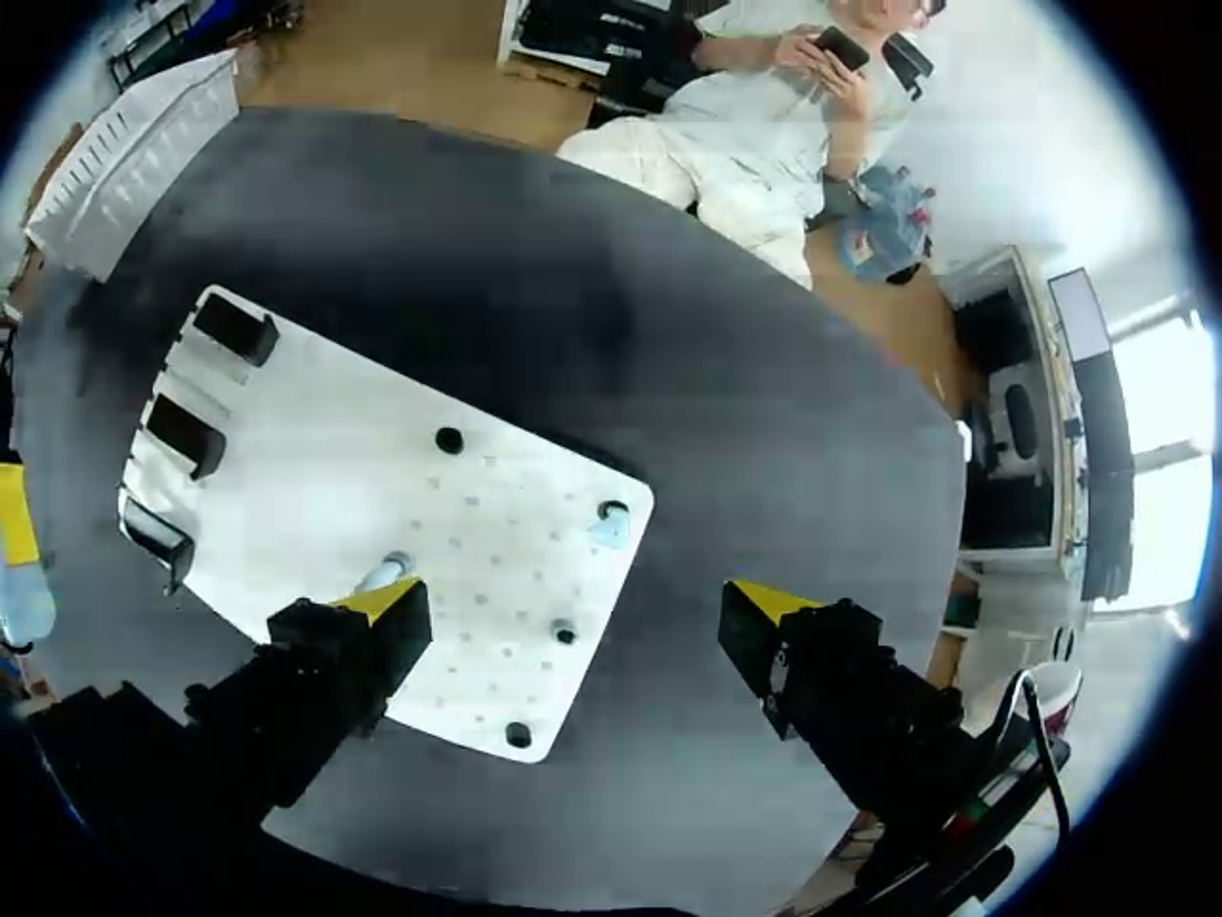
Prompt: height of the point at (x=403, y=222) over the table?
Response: It's 0.0 centimeters up.

